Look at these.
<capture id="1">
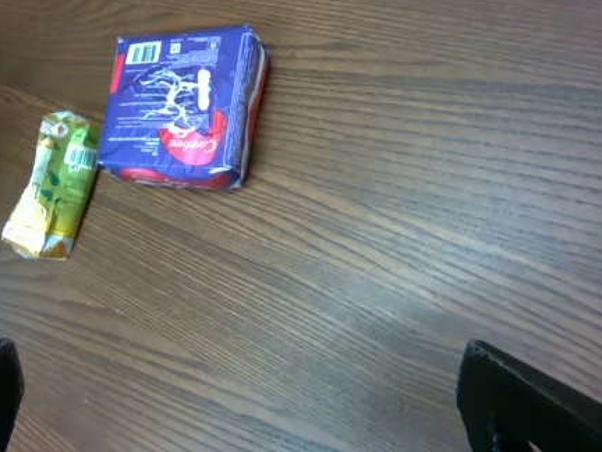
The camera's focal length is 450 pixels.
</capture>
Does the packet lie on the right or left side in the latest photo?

left

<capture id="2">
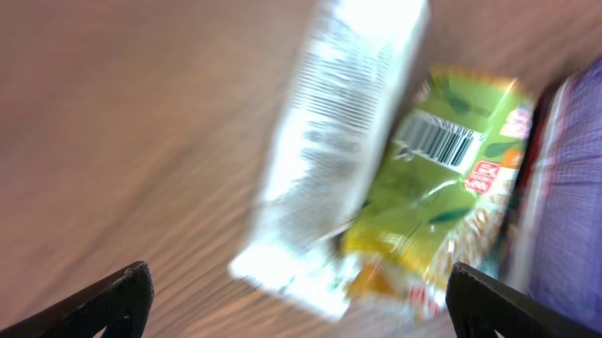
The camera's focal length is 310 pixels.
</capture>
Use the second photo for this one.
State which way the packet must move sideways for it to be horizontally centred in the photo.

left

